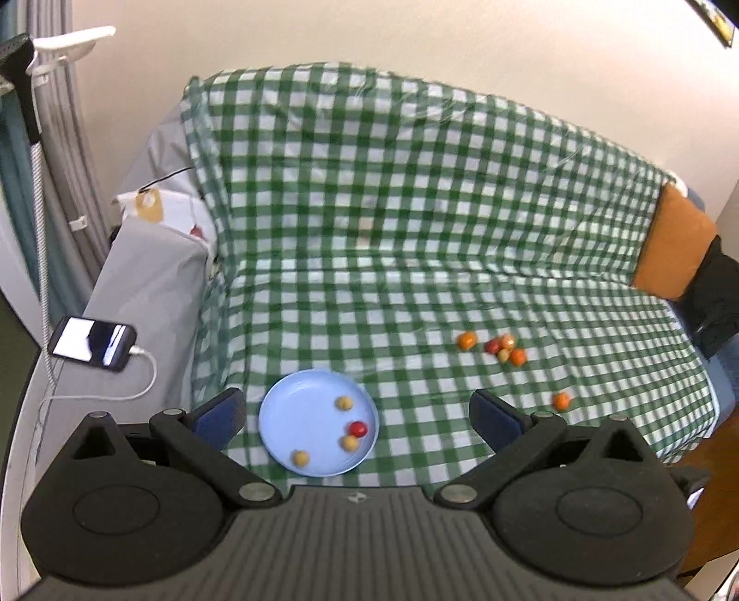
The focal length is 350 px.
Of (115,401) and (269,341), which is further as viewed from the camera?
(269,341)

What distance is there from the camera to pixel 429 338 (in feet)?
2.36

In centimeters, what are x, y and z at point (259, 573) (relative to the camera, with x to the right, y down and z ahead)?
(-1.5, 4.0, 3.9)

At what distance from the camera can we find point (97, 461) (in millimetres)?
56

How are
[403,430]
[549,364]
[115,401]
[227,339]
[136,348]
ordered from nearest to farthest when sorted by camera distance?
[115,401], [136,348], [403,430], [227,339], [549,364]

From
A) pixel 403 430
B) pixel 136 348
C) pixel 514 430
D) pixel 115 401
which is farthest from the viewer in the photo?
pixel 403 430

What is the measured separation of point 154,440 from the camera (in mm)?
79

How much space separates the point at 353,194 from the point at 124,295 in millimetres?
525

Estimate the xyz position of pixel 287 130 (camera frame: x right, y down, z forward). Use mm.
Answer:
(-155, -378, 648)

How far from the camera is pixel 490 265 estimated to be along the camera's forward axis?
89.6 centimetres

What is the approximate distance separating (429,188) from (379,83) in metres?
0.28

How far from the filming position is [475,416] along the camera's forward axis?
0.13 metres

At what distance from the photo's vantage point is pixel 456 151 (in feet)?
2.37

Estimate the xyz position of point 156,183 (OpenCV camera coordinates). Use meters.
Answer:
(-0.444, -0.274, 0.621)

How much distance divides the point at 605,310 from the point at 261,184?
40.42 inches

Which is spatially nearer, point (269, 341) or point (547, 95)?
point (269, 341)

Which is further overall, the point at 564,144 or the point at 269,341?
the point at 564,144

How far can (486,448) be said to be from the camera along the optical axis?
22.28 inches

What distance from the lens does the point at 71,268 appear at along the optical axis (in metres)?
0.70

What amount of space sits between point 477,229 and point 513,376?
39.2cm

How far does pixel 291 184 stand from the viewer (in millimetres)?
715

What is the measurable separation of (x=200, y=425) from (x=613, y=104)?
1281 mm

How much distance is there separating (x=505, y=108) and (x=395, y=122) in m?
0.28
